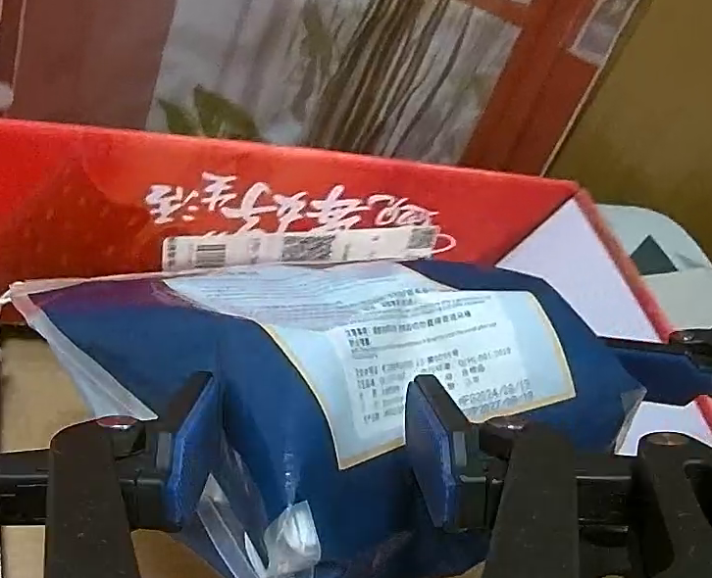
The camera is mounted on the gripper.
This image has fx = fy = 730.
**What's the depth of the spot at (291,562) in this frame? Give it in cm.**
about 13.6 centimetres

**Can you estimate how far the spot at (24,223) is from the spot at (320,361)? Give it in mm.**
about 166 millimetres

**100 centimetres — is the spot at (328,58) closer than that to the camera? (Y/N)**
Y

